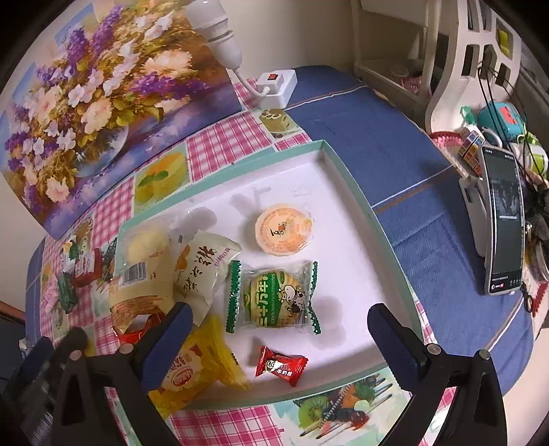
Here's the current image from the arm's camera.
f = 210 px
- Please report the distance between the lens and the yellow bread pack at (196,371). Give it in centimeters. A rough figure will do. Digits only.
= 13
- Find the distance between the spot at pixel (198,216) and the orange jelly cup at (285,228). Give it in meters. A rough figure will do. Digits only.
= 0.13
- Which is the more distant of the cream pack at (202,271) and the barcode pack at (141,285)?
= cream pack
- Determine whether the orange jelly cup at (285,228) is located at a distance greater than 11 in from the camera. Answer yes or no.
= No
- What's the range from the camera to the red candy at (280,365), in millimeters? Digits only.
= 157
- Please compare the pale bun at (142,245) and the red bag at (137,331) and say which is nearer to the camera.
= red bag
